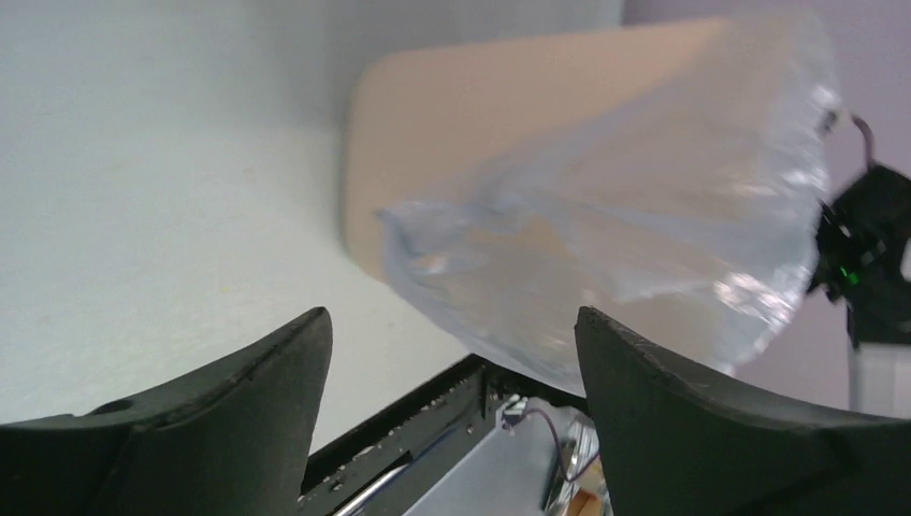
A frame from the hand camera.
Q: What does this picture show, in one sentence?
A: Two dark gripper fingers point toward a pale surface with a tan, round-cornered object and a translucent plastic bag, beside a dark metal rail.
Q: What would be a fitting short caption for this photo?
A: Gripper's view over a tabletop
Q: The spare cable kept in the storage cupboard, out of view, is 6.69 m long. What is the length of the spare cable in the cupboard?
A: 6.69 m
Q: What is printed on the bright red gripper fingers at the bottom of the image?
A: The gripper fingers are not bright red; they are dark grey or black.
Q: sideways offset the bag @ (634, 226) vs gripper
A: 7.1 cm right
